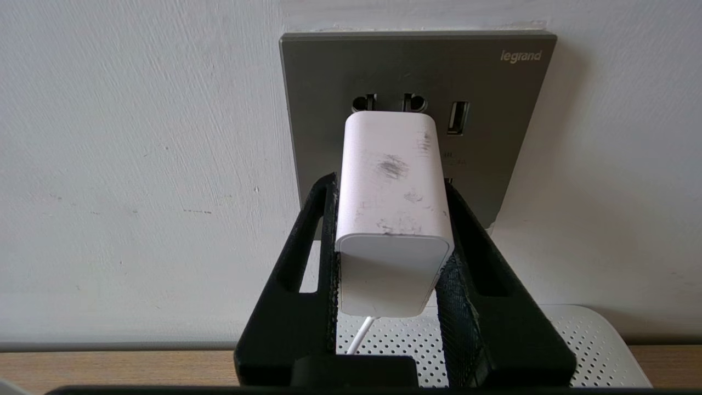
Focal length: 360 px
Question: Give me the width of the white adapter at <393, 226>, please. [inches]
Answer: 1.1 in.

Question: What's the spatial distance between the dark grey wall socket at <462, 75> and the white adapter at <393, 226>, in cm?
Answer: 6.7 cm.

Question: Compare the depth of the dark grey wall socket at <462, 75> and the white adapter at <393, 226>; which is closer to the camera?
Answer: The white adapter.

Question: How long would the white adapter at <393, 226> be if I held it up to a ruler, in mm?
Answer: 69 mm.

